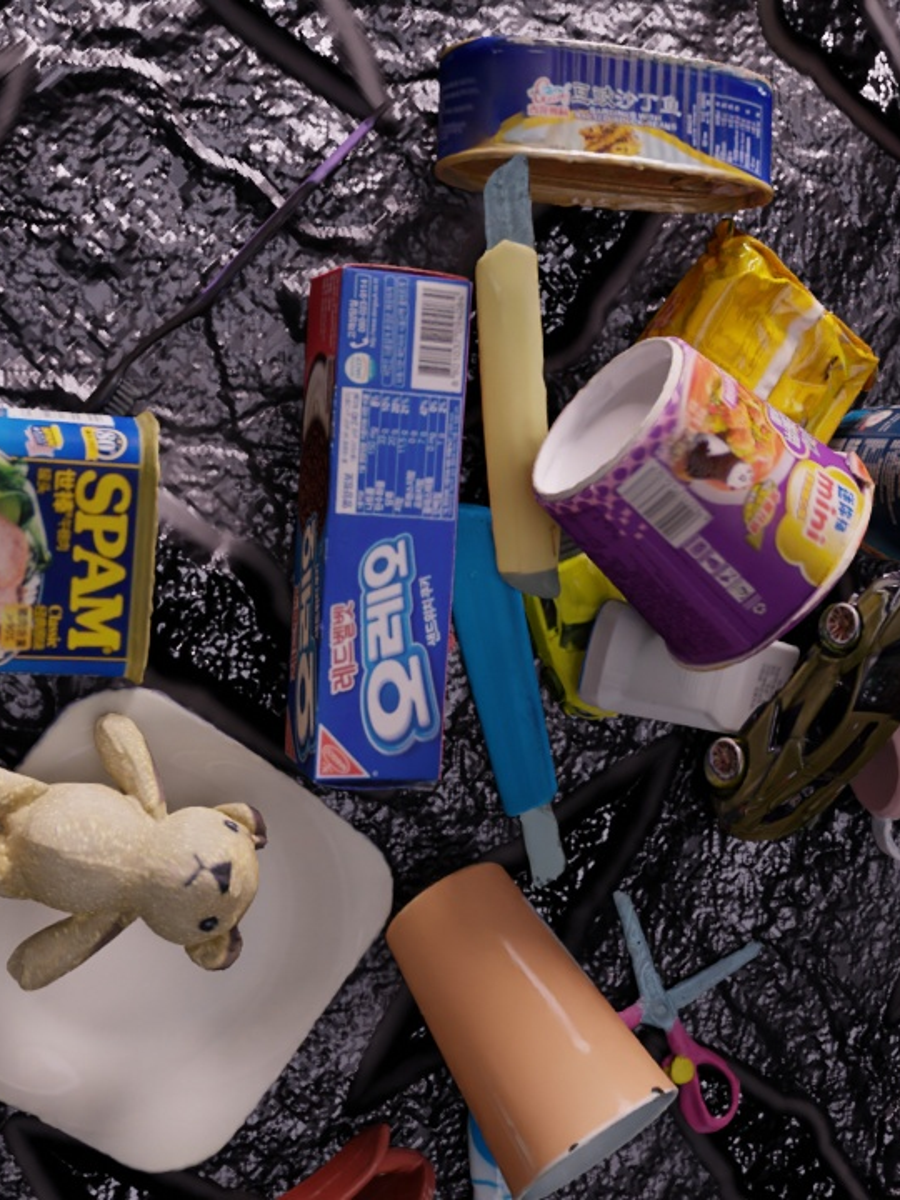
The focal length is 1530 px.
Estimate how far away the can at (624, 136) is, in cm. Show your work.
Endpoints: (439, 112), (773, 138)
Actual span ≈ 14.0 cm
Span in the image = √((773 − 439)² + (138 − 112)²) = 335 px
Depth = focal length × actual span ÷ span in the image = 1530 × 14.0 ÷ 335 = 63.9 cm
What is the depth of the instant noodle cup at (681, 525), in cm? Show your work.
Endpoints: (595, 374), (810, 611)
Actual span ≈ 12.7 cm
Span in the image = √((810 − 595)² + (611 − 374)²) = 320 px
Depth = focal length × actual span ÷ span in the image = 1530 × 12.7 ÷ 320 = 60.7 cm
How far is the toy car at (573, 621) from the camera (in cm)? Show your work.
Endpoints: (572, 544), (562, 708)
Actual span ≈ 7.3 cm
Span in the image = √((572 − 562)² + (708 − 544)²) = 164 px
Depth = focal length × actual span ÷ span in the image = 1530 × 7.3 ÷ 164 = 68.1 cm
